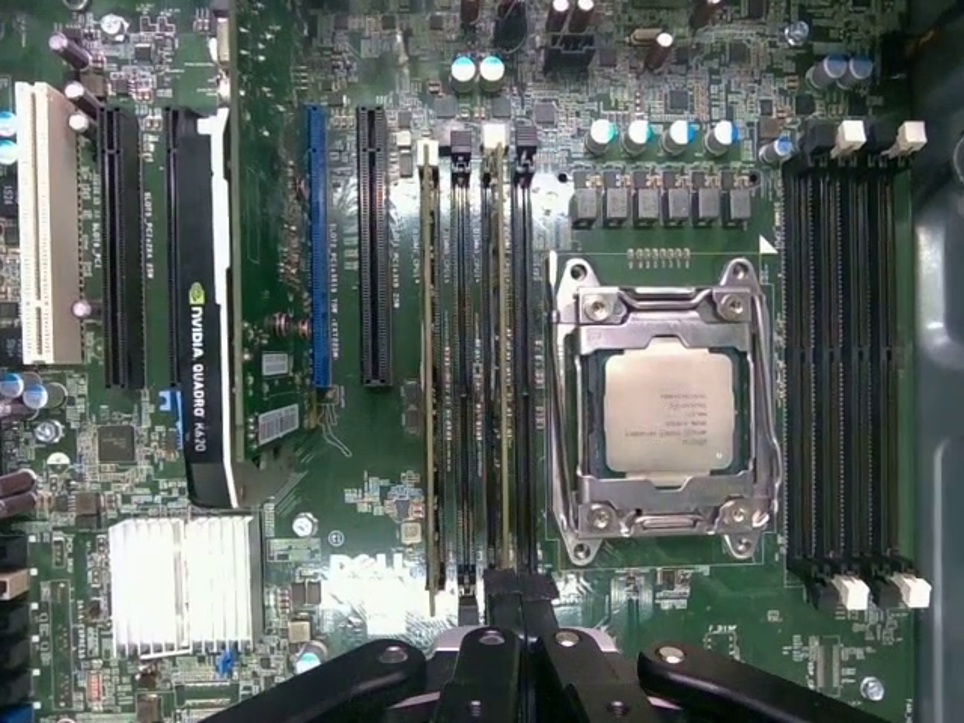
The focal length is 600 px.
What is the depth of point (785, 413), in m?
0.205
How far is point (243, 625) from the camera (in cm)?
19.2
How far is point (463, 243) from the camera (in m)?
0.198
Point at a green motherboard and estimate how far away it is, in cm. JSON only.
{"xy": [393, 279], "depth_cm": 19.9}
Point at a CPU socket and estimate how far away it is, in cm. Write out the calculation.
Location: (665, 448)
Opposite edges: (548, 409), (772, 403)
Span in the image = sqrt((772 - 548)^2 + (409 - 403)^2) = 224 px
Actual span ≈ 7.6 cm
Distance from the camera = focal length * actual span / span in the image = 600 * 7.6 / 224 = 20.4 cm
